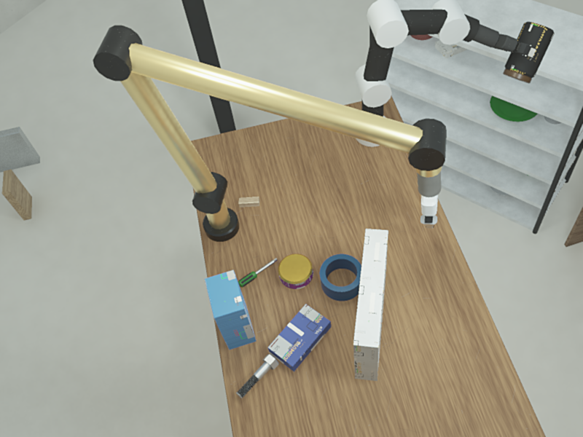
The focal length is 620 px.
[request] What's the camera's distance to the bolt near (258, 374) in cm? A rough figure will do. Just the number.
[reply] 137
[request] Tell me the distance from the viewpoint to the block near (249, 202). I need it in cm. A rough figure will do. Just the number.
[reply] 165
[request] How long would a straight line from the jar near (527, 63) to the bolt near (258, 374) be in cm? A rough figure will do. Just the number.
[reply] 103
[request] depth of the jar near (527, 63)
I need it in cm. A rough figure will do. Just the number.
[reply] 158
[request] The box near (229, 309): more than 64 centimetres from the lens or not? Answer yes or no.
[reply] yes
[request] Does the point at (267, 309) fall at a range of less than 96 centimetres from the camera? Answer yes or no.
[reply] no
